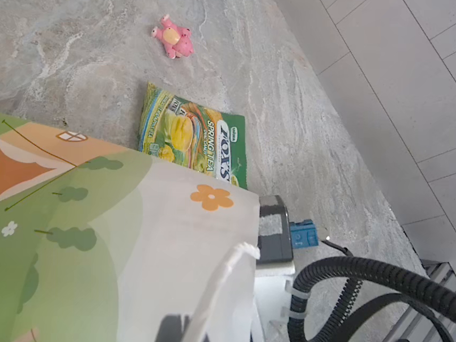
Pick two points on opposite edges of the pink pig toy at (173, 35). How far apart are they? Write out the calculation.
Actual size ≈ 6.8 cm
Opposite edges: (160, 20), (189, 55)
Size in the image = √((189 - 160)² + (55 - 20)²) = 45 px
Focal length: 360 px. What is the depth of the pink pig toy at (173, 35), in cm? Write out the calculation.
Distance = focal length · actual size / size in the image = 360 · 6.8 / 45 = 54.4 cm
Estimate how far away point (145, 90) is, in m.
0.493
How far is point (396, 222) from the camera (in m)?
0.635
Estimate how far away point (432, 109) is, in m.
0.627
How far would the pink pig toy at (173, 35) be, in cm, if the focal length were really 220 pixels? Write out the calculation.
Distance = focal length · actual size / size in the image = 220 · 6.8 / 45 = 33.2 cm
